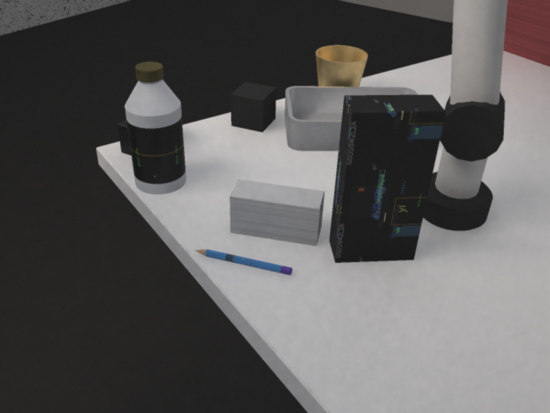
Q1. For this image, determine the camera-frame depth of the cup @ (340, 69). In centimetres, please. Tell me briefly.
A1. 85.5 centimetres or so.

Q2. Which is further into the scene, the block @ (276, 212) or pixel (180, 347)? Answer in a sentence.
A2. Pixel (180, 347) lies farther out.

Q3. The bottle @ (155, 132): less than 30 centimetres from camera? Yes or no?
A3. No

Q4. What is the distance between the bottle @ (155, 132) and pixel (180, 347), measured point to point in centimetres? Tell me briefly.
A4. Somewhere around 89.2 centimetres.

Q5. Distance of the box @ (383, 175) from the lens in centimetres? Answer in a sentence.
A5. The box @ (383, 175) sits about 52.9 centimetres away.

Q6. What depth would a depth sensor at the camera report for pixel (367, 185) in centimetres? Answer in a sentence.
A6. It's 53.4 centimetres away.

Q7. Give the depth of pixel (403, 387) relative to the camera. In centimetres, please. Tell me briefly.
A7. Estimated at 46.0 centimetres.

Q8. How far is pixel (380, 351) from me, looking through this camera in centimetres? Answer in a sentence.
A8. I'd estimate 49.0 centimetres.

